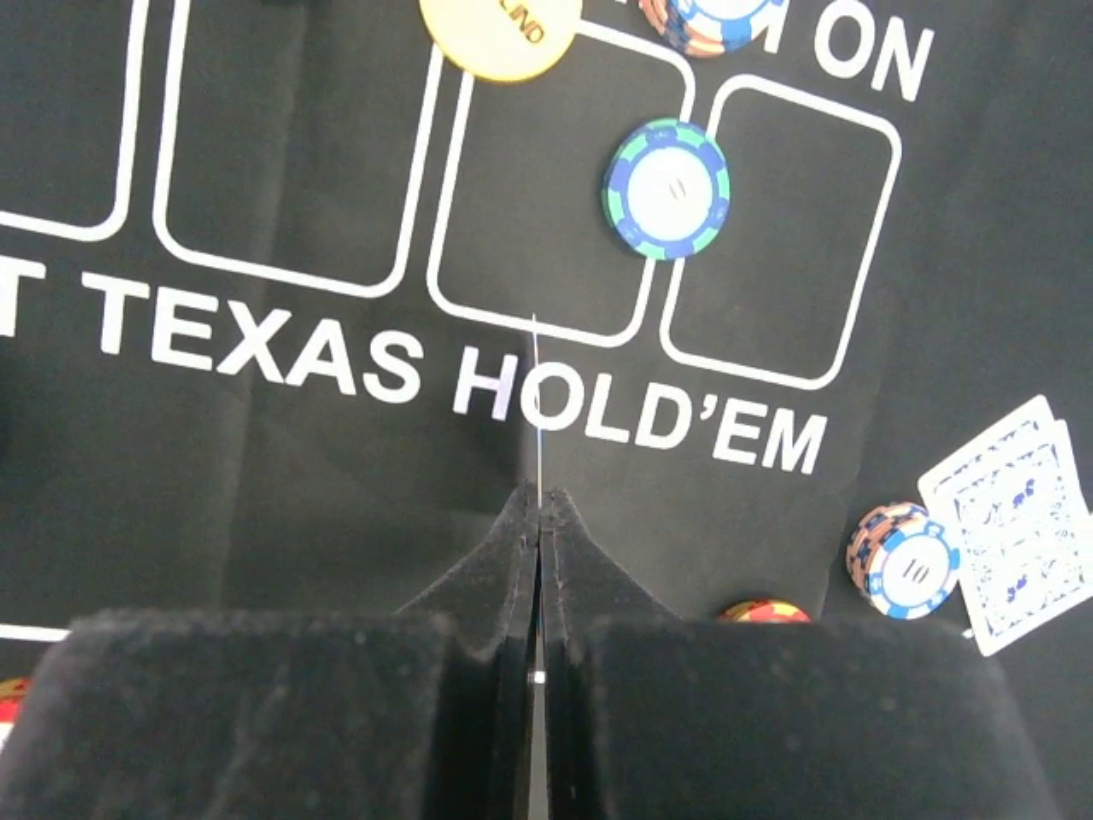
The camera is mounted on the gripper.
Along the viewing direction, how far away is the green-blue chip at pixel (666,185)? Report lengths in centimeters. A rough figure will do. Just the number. 21
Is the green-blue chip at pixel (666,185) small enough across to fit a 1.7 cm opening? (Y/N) N
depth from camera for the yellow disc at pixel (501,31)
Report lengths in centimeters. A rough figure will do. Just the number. 19
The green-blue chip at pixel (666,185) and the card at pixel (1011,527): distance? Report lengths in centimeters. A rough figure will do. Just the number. 21
